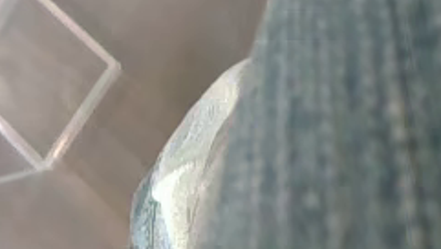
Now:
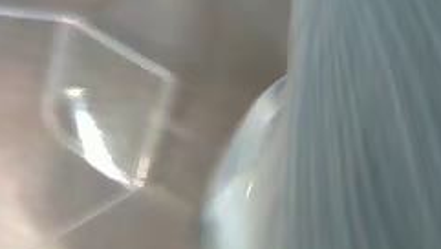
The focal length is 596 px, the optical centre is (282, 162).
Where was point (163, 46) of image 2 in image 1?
[114, 38]
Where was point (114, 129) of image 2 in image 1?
[34, 102]
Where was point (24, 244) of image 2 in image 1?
out of view
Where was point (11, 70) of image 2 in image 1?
out of view
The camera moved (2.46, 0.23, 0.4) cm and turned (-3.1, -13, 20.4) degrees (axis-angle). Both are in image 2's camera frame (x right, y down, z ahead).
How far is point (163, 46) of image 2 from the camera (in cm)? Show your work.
In image 1: (114, 38)
Lens distortion: small
Without the rotation = (114, 38) rotated by (3.1, 13, -20.4) degrees = (213, 52)
Parallax in x = 213 - 163 = 50 px
Pixels from centre = 213 - 282 = -69 px
Depth = (focal length * move right - pixels from centre * move ahead) / parallax = (596 * 2.46 - (-69) * 0.4) / 50 = (1466.16 - (-27.6)) / 50 = 1493.76 / 50 = 29.9 cm
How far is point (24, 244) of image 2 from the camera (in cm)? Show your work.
In image 1: out of view, so can't triangulate
Depth: about 39.3 cm
